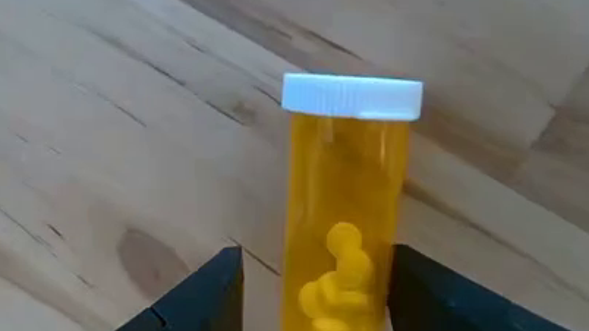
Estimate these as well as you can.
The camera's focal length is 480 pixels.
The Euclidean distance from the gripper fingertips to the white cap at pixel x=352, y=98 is 4.0 cm.
